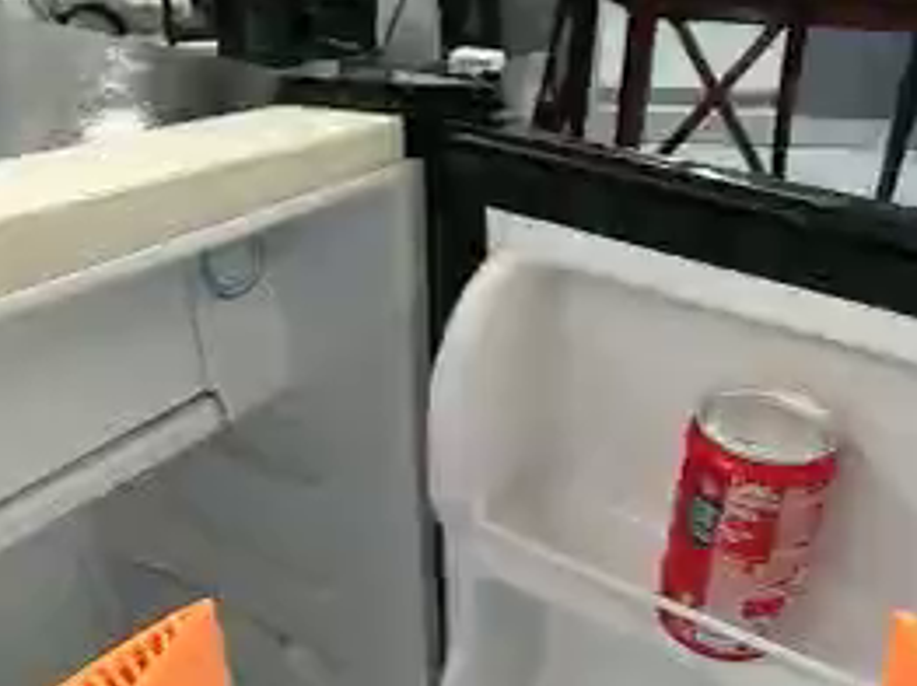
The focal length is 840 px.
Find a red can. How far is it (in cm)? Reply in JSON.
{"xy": [761, 446], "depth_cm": 29.7}
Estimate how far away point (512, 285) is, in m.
0.350
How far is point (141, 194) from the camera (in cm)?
26.8
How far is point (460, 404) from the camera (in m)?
0.346
